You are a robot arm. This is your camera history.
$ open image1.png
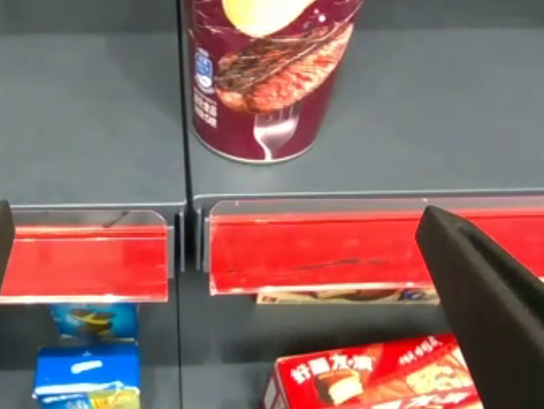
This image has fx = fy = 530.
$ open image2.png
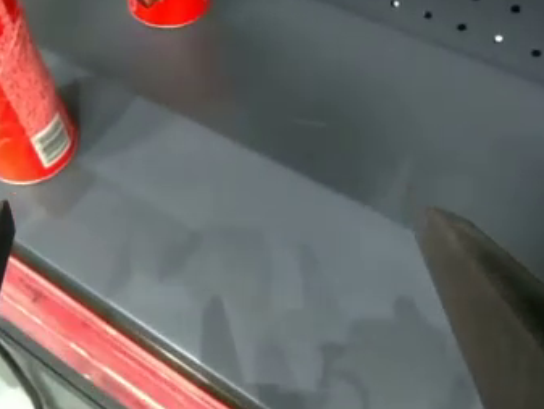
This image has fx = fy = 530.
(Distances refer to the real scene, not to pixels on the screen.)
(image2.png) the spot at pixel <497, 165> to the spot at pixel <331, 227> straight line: 12 cm
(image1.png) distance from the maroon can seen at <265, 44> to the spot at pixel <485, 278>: 14 cm
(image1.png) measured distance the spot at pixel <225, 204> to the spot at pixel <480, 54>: 19 cm
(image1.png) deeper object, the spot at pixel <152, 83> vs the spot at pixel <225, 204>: The spot at pixel <152, 83>
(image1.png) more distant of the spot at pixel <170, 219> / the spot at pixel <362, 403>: The spot at pixel <362, 403>
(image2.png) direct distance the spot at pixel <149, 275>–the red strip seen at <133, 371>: 6 cm
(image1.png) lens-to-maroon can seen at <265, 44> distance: 22 cm
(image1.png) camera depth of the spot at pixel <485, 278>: 10 cm
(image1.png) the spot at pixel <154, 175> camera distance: 25 cm
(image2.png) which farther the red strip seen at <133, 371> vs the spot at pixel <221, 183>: The spot at pixel <221, 183>
